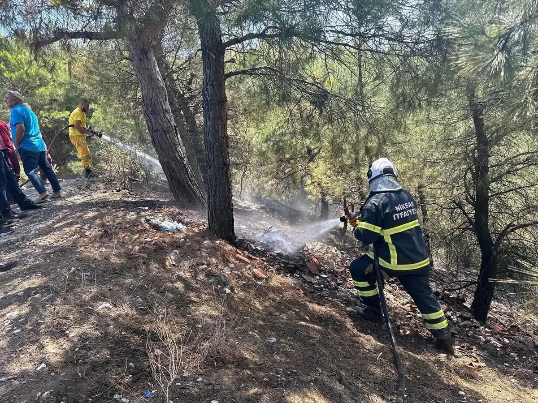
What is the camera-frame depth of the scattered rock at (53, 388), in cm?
196.5
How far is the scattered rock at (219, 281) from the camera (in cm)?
376.4
